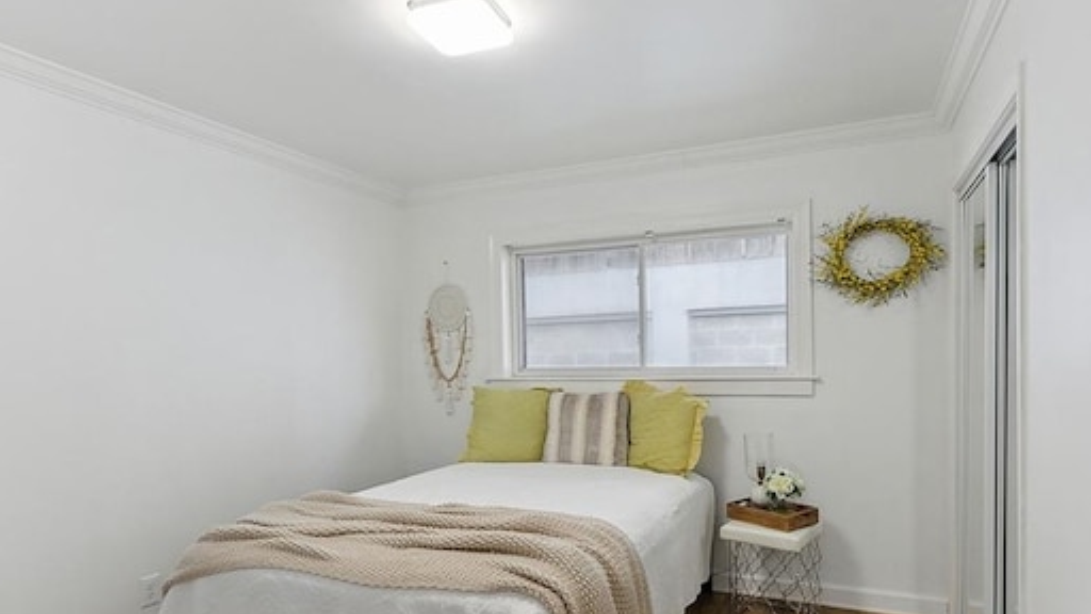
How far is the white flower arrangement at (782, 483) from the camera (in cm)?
296.5
